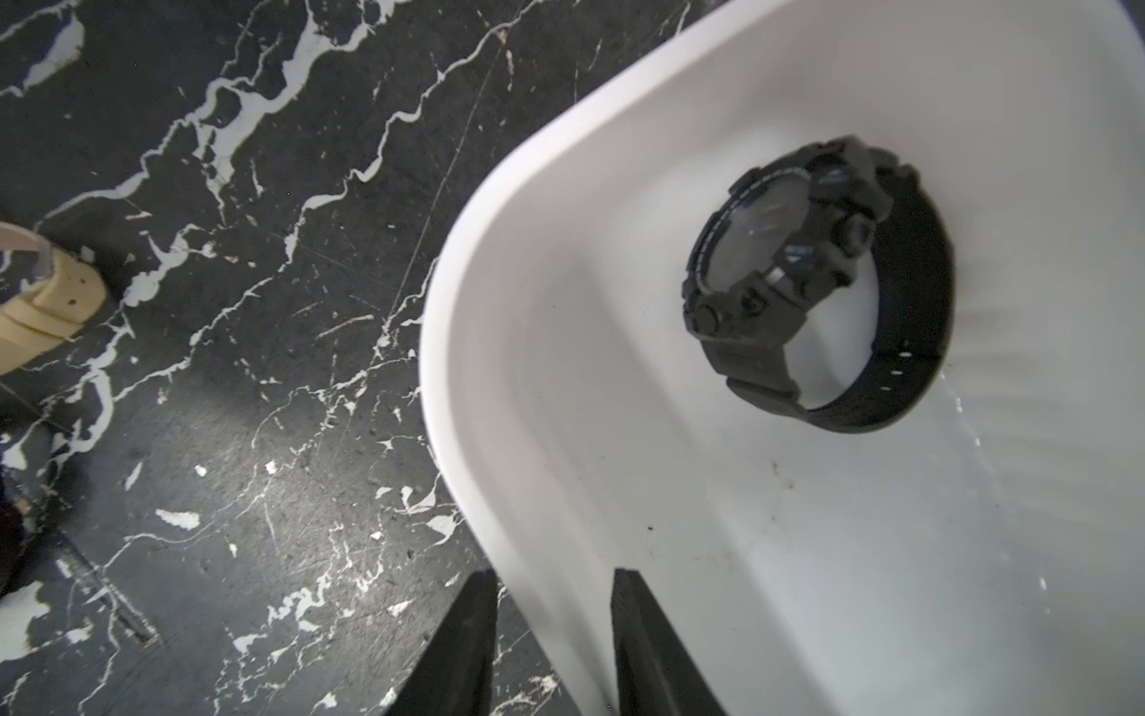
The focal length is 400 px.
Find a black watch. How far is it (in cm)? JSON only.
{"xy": [832, 202], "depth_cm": 9.4}
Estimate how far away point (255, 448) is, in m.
0.144
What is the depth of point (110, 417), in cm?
14.0
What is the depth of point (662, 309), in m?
0.143
